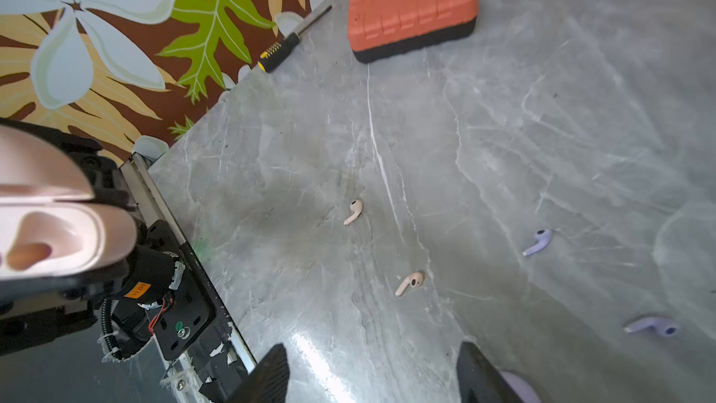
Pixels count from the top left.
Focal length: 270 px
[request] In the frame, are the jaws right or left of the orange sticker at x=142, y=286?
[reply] right
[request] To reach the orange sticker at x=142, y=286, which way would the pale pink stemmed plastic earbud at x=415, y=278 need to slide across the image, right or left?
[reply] left
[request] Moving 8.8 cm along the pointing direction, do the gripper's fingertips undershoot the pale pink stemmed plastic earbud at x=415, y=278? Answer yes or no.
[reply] Yes.
